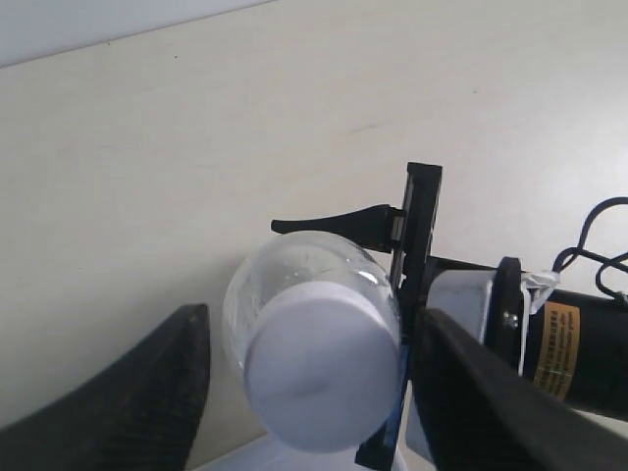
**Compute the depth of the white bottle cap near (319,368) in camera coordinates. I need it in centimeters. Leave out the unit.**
11.4

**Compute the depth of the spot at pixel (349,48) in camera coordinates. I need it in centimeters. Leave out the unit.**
41.1

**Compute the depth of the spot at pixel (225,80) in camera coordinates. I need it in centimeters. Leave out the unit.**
37.7

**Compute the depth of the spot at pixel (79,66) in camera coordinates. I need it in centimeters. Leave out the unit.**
35.5

